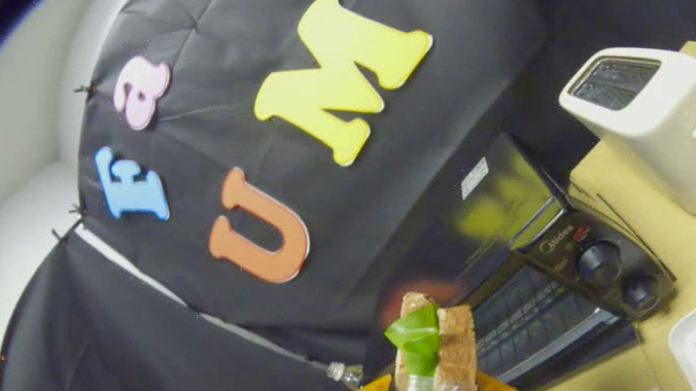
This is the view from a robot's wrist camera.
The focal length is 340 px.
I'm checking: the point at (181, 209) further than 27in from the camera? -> Yes.
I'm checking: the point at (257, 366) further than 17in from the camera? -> Yes.
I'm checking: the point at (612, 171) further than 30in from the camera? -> No.
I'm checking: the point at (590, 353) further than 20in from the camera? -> No.
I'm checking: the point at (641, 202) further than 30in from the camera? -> No.
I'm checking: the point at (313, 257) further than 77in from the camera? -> No.
